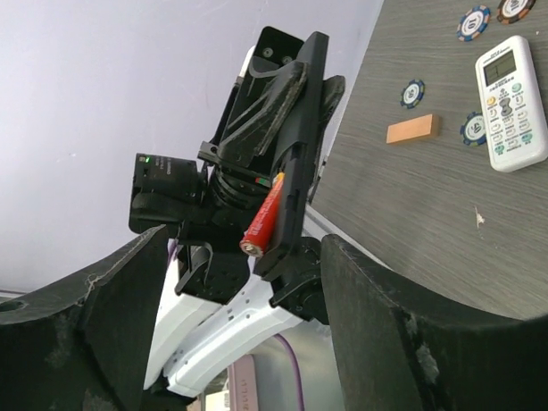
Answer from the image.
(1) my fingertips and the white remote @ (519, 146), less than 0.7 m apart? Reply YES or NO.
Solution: YES
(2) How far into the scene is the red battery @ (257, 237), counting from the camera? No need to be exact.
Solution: From where the picture was taken, the red battery @ (257, 237) is about 0.16 m away.
